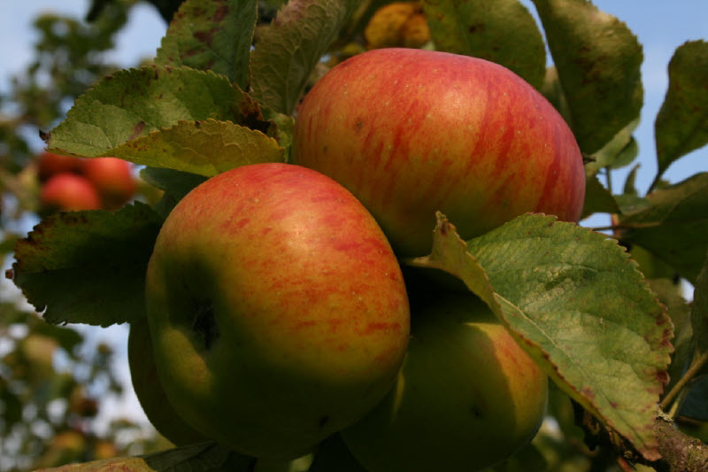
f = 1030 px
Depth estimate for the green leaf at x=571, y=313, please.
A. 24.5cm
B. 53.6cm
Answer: A
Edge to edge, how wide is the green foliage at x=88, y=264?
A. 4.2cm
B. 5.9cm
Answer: A
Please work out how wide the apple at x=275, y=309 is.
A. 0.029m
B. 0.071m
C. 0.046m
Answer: B
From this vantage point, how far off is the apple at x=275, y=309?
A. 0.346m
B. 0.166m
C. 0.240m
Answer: C
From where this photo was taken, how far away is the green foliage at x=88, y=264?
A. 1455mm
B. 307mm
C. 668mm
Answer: B
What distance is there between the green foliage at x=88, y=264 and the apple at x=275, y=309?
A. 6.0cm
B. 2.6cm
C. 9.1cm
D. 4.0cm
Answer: C
